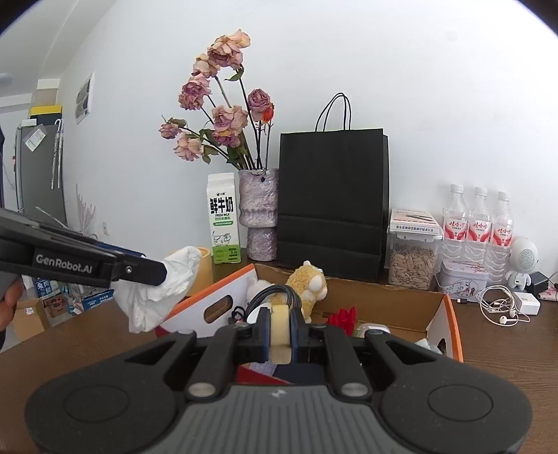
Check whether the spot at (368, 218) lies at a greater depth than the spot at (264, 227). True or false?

False.

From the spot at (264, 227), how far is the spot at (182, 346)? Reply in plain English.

Between the spot at (264, 227) and the spot at (182, 346), the distance is 23.2 in.

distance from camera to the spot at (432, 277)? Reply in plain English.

In this image, the depth of the spot at (432, 277) is roughly 18.8 in.

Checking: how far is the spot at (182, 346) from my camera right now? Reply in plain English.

The camera is separated from the spot at (182, 346) by 3.0 in.

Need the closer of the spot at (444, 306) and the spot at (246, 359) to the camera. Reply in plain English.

From the camera's viewpoint, the closer of the spot at (444, 306) and the spot at (246, 359) is the spot at (246, 359).

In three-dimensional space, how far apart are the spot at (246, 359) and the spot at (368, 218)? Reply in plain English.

The estimated distance from the spot at (368, 218) to the spot at (246, 359) is 18.9 in.

